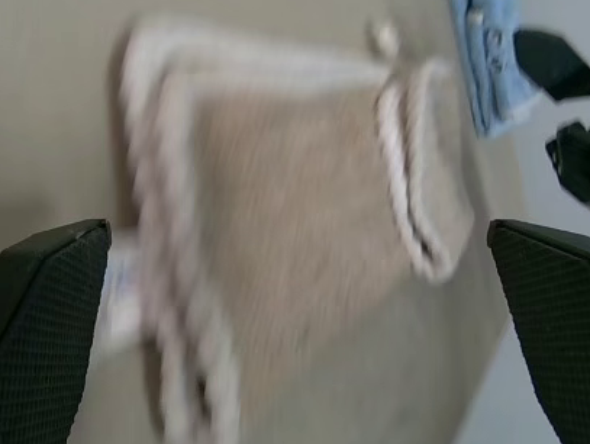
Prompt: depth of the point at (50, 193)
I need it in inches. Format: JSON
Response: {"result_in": 5.2}

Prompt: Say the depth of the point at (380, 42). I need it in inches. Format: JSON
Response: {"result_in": 13.7}

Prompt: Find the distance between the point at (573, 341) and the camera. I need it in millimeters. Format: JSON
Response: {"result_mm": 82}

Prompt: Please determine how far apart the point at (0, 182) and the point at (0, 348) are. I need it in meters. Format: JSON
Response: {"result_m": 0.073}

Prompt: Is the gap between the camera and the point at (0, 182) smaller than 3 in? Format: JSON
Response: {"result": false}

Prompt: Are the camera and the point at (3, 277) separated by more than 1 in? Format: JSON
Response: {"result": true}

